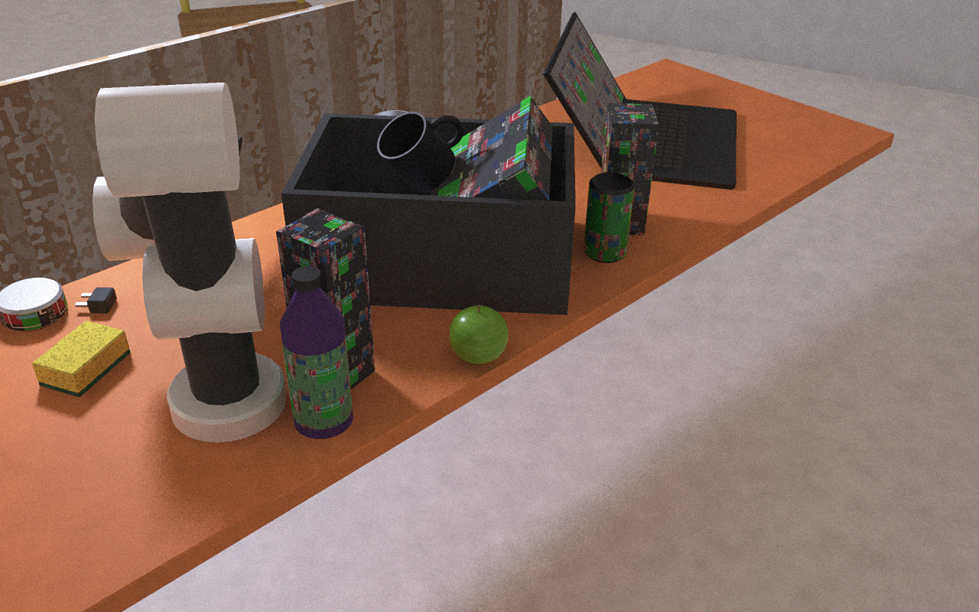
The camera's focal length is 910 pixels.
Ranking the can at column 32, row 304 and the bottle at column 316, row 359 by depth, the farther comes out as the can.
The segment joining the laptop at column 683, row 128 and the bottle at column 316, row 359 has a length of 1.02 m.
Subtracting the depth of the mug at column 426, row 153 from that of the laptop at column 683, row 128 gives 0.50 m.
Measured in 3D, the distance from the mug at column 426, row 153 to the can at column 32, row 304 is 0.56 m.
